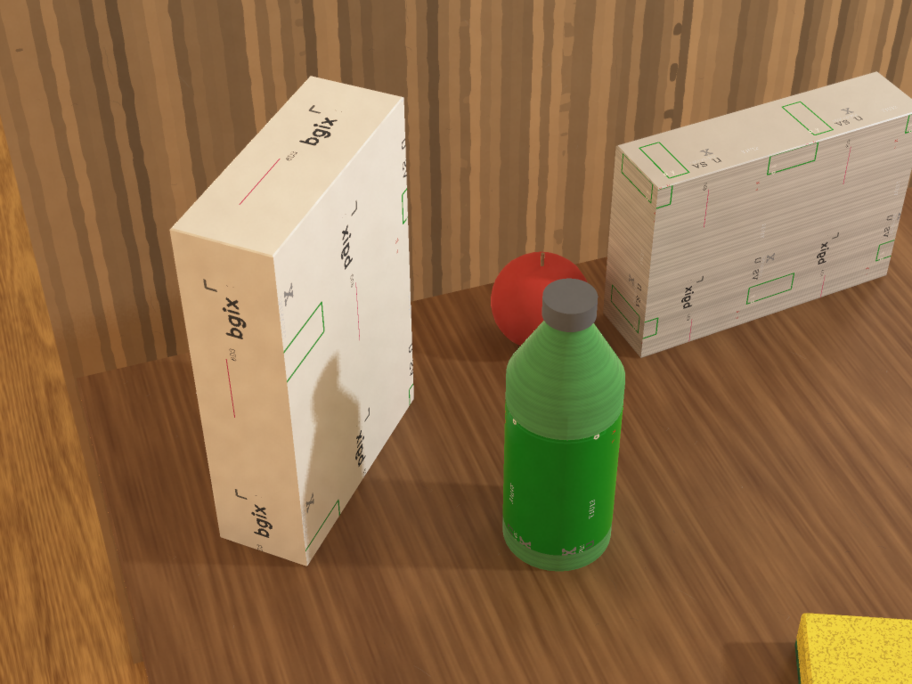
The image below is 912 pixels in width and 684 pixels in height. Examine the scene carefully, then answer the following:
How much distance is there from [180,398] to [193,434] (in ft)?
0.12

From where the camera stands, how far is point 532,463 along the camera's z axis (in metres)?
0.88

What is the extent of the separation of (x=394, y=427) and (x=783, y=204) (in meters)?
0.30

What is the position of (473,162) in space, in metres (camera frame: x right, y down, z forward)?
(0.016, -0.169, 1.434)

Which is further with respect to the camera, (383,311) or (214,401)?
(383,311)

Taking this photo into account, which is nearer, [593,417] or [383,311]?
[593,417]

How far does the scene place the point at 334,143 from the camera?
33.30 inches

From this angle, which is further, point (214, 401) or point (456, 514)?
point (456, 514)

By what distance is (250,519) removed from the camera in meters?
0.93

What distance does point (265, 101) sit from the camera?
1315mm

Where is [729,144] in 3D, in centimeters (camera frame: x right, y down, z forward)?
(18.1, -13.1, 101.0)

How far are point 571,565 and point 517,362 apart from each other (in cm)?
14.8

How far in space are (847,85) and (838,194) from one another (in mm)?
78

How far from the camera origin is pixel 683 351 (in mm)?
1078

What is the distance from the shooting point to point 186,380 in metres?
1.06

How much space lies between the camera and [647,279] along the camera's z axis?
102.6 cm

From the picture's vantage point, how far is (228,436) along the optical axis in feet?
2.90
